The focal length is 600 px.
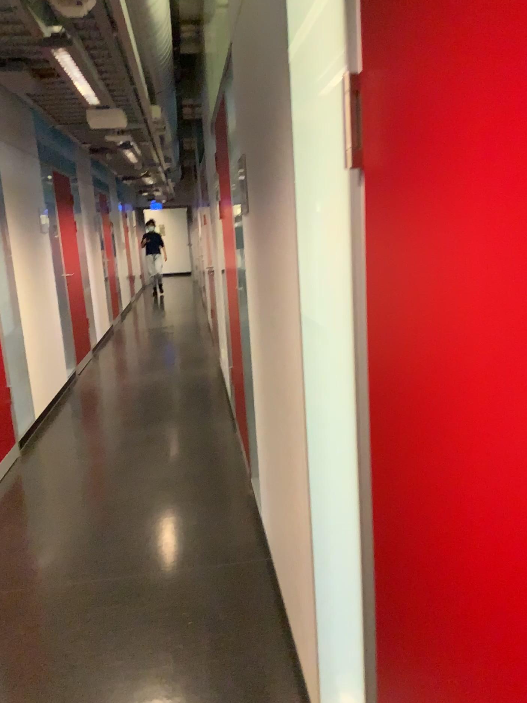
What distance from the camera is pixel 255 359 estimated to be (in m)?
2.06

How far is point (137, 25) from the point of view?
3293mm

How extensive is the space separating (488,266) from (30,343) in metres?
4.51

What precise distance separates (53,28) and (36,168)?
2403 mm

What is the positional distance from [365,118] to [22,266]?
4223mm

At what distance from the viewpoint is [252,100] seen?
7.25ft

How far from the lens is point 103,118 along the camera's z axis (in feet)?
13.6

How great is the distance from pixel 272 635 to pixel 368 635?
1.28 m

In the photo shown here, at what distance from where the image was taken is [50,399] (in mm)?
4999

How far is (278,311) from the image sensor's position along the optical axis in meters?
1.74

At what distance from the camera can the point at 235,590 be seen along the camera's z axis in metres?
2.43

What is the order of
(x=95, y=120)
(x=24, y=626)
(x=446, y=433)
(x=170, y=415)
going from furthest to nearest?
1. (x=170, y=415)
2. (x=95, y=120)
3. (x=24, y=626)
4. (x=446, y=433)

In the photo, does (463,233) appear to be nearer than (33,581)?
Yes

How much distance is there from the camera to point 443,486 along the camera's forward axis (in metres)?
0.63

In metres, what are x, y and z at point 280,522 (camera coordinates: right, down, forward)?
(0.06, 0.62, 2.16)

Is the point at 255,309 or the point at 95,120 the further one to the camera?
the point at 95,120

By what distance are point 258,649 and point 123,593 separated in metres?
0.66

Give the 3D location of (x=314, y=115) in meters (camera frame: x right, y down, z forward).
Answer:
(0.09, -0.43, 1.07)

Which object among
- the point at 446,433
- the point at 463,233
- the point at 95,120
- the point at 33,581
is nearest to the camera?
the point at 463,233

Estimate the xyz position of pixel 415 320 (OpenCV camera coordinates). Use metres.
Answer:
(0.17, -0.03, 0.66)

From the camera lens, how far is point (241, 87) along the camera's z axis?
2.43 meters

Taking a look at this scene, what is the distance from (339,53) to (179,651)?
1952 millimetres

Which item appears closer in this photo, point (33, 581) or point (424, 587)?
point (424, 587)
